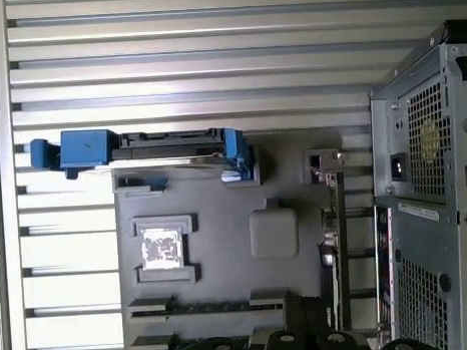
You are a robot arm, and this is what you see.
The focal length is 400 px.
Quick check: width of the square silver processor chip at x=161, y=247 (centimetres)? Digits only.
3.7
